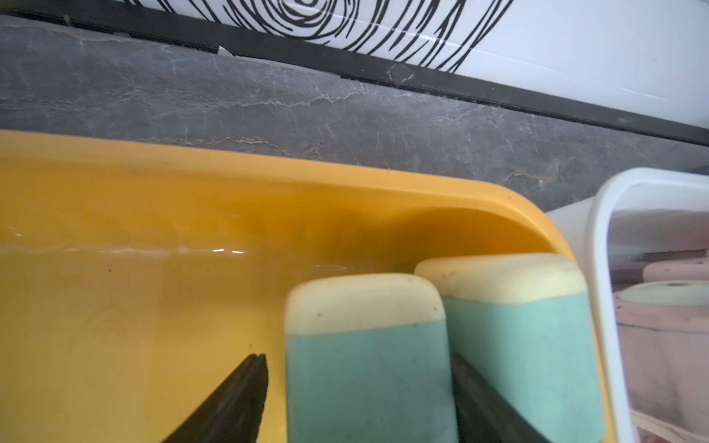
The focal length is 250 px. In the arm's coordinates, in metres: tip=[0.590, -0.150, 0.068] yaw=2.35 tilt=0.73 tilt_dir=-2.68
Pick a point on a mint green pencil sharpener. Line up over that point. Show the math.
Mint green pencil sharpener: pixel (368, 368)
Going straight down, the gripper lands at: (351, 363)
Gap right in the image ≈ -0.002 m
Gap up in the image ≈ 0.006 m, ignoring height (the point only appears below the landing spot because of the viewpoint)
Image right, in the arm's axes = (cos(yaw), sin(yaw)) = (cos(2.35), sin(2.35)) = (-0.703, 0.711)
Image up, in the arm's axes = (-sin(yaw), cos(yaw)) = (-0.711, -0.703)
Move = gap right · image right + gap up · image up = -0.002 · (-0.703, 0.711) + 0.006 · (-0.711, -0.703) = (-0.003, -0.006) m
Goal = tip + move = (0.590, -0.150) + (-0.003, -0.006) = (0.587, -0.156) m
Length of the move = √((-0.003)² + (-0.006)²) = 0.007 m
Lined up already (within 0.02 m)? 0.007 < 0.02, so yes
